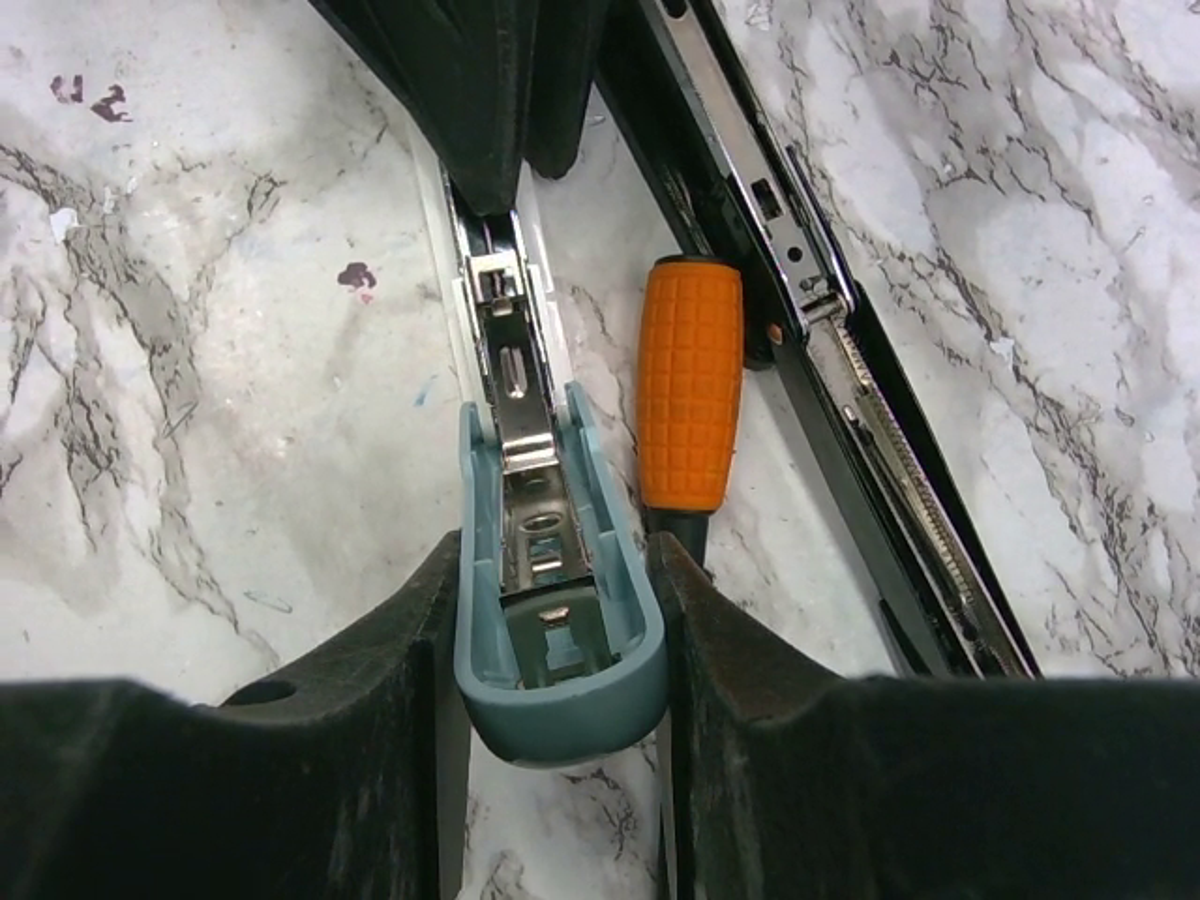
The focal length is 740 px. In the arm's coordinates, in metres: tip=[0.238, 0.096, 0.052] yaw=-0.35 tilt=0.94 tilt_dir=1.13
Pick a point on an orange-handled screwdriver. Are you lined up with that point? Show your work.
Orange-handled screwdriver: pixel (689, 355)
Going straight down, the gripper lands at: (563, 539)
Offset right in the image ~ 0.029 m
Offset up in the image ~ 0.046 m
Image right, in the arm's axes = (cos(yaw), sin(yaw)) = (cos(-0.35), sin(-0.35)) = (0.939, -0.343)
Image up, in the arm's axes = (-sin(yaw), cos(yaw)) = (0.343, 0.939)
Move = offset right * image right + offset up * image up = 0.029 * (0.939, -0.343) + 0.046 * (0.343, 0.939) = (0.043, 0.033) m
Target = tip + move = (0.238, 0.096) + (0.043, 0.033) = (0.281, 0.129) m
Distance to move = sqrt(0.043**2 + 0.033**2) = 0.054 m
Lined up (within 0.02 m)? 0.054 >= 0.02, so no
